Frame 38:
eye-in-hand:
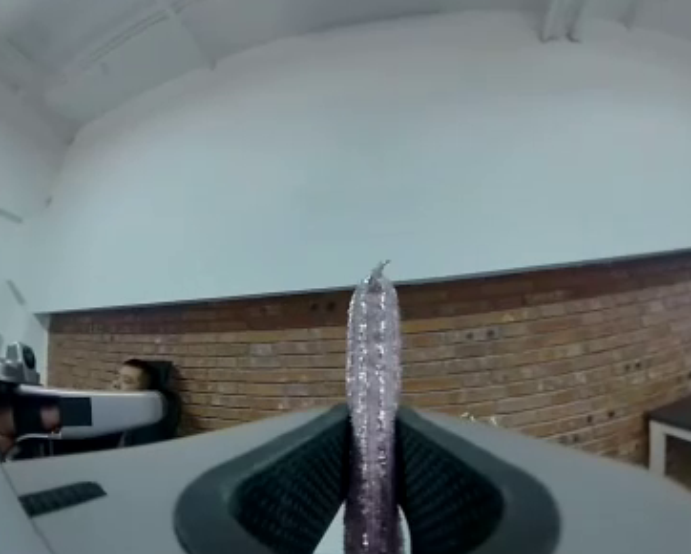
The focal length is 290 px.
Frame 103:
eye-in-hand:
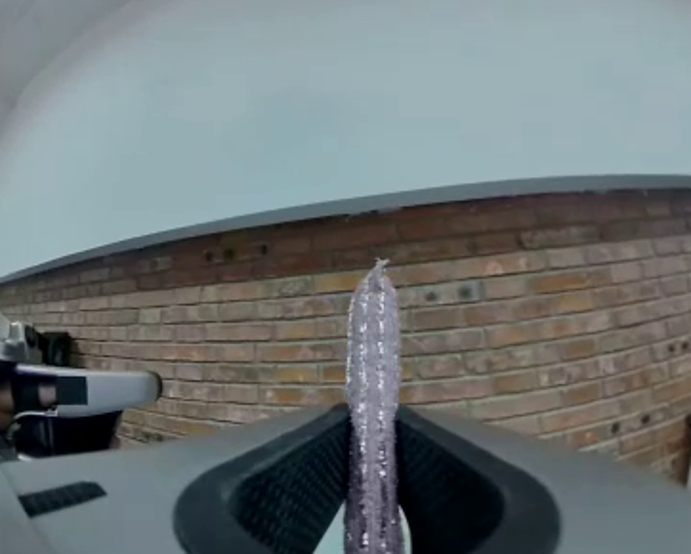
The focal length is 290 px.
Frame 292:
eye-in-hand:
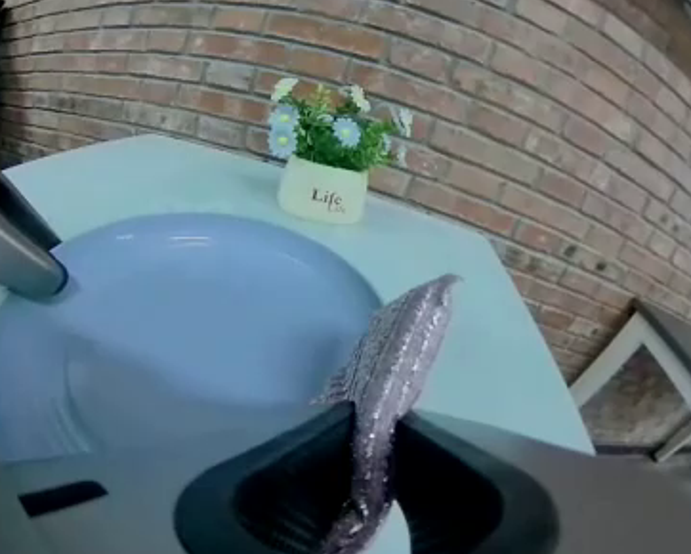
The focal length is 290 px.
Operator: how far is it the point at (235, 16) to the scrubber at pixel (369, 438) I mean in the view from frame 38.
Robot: I'd say 2199 millimeters.
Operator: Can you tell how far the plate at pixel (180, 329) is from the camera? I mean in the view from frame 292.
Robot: Somewhere near 181 millimeters.
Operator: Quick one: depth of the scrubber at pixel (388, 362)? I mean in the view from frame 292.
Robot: 101 millimeters, roughly.
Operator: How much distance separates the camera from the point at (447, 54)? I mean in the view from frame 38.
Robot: The point at (447, 54) sits about 1243 millimeters away.
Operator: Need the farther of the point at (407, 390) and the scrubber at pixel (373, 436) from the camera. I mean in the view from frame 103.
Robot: The point at (407, 390) is the more distant one.
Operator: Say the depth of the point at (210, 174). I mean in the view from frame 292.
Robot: It's about 438 millimeters away.
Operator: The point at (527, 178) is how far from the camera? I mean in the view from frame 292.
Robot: Roughly 494 millimeters from the viewpoint.
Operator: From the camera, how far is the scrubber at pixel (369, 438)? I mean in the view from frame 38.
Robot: I'd say 93 millimeters.
